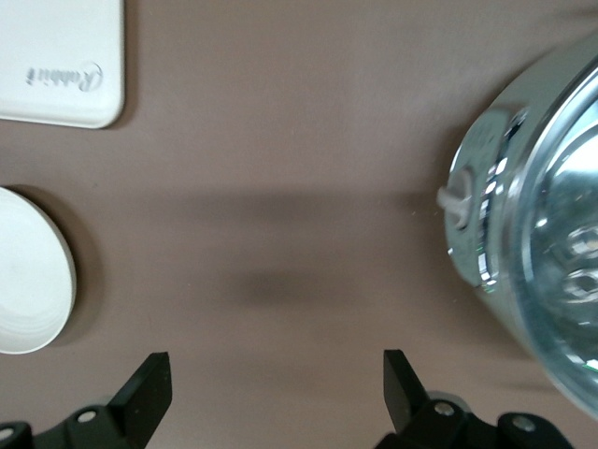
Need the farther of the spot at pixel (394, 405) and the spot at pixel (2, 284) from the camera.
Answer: the spot at pixel (2, 284)
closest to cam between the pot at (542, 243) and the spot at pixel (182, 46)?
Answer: the pot at (542, 243)
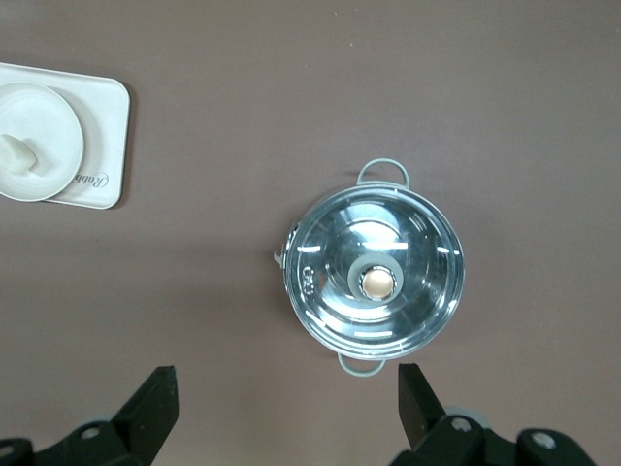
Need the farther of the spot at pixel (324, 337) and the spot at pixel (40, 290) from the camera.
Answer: the spot at pixel (40, 290)
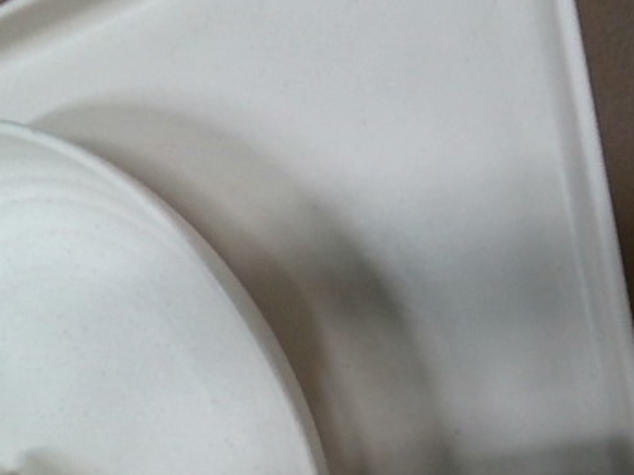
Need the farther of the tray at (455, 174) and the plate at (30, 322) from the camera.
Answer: the plate
